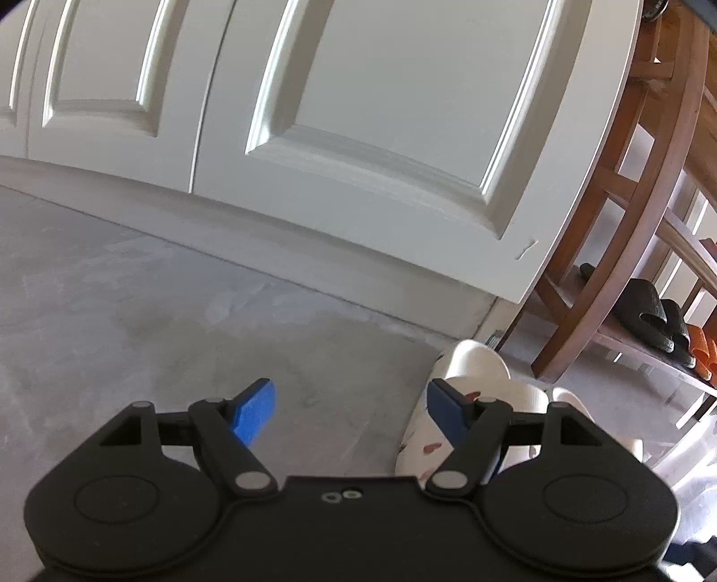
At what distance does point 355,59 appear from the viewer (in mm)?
232

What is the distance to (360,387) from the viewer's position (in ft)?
0.970

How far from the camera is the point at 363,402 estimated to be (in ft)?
0.931

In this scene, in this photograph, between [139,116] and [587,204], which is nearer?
[139,116]

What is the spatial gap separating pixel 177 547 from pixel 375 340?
0.324 metres

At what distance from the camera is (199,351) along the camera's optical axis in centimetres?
26.6

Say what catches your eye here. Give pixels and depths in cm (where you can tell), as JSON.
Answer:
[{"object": "cream slippers", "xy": [423, 434]}, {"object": "white doors", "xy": [358, 112], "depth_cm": 26.1}]

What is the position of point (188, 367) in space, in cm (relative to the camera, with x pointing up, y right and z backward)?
(-5.0, -14.0, -24.8)

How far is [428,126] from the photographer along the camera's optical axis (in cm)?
26.3

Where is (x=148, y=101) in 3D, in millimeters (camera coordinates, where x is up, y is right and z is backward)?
(224, -228, -258)

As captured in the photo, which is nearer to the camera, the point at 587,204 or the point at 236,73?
the point at 236,73

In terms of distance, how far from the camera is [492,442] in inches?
2.89

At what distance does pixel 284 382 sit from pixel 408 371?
0.420 ft

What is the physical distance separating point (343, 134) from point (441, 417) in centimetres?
25.6

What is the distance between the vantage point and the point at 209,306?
0.313 m

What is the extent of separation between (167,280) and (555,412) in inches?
14.18

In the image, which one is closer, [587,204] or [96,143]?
[96,143]

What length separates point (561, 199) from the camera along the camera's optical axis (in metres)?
0.283
